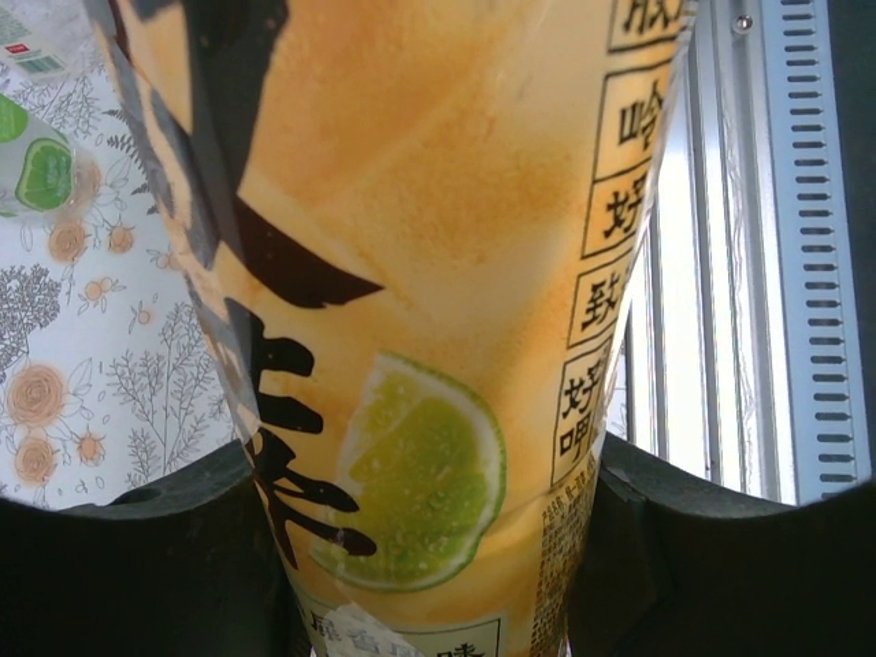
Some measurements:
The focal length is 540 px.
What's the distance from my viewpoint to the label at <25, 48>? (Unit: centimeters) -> In this image, the depth of the label at <25, 48> is roughly 34.8 cm.
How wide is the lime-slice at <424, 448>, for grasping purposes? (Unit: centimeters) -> For the lime-slice at <424, 448>, the width is 2.2 cm.
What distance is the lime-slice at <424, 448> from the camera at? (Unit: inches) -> The lime-slice at <424, 448> is at a depth of 2.6 in.
